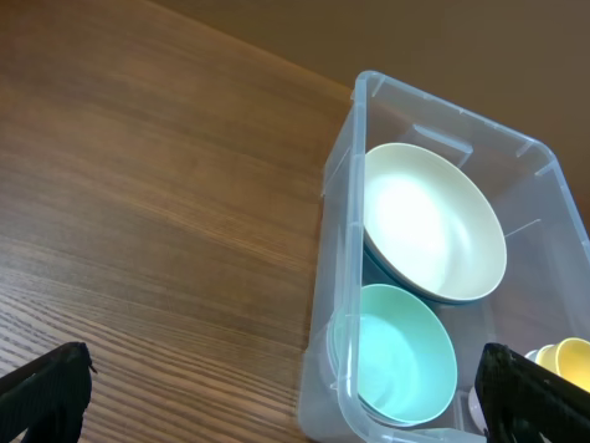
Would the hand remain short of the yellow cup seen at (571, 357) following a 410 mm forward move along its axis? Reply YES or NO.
NO.
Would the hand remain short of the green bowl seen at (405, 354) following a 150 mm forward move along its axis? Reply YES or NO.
YES.
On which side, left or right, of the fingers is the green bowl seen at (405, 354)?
Right, I think.
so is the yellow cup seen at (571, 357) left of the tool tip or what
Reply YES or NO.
NO.
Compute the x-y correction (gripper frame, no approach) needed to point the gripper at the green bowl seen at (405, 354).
The alignment correction needed for the green bowl seen at (405, 354) in gripper coordinates is 117 mm right and 219 mm down.
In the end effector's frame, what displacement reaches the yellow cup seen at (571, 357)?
Go 238 mm right, 177 mm down and 179 mm forward.
